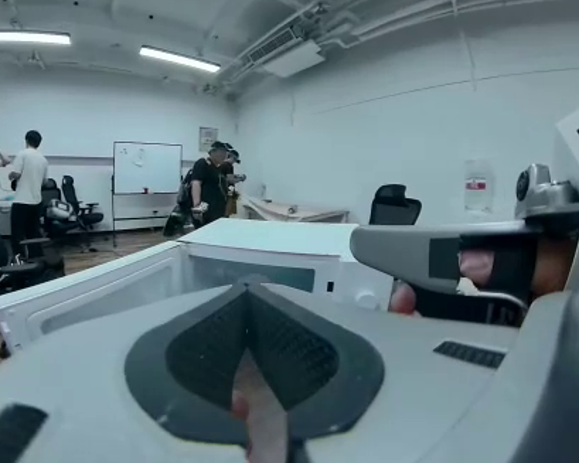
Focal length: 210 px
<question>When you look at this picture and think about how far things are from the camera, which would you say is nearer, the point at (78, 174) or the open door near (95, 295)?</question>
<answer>The open door near (95, 295).</answer>
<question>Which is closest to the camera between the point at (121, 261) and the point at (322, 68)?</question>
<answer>The point at (121, 261).</answer>
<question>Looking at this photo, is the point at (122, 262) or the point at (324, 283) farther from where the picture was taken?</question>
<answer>The point at (324, 283).</answer>
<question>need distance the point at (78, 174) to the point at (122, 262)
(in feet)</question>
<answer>13 ft.</answer>
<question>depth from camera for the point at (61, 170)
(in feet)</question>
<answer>7 ft.</answer>
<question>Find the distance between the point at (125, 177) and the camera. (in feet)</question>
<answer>9 ft.</answer>
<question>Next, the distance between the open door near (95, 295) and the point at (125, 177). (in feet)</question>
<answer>12 ft.</answer>
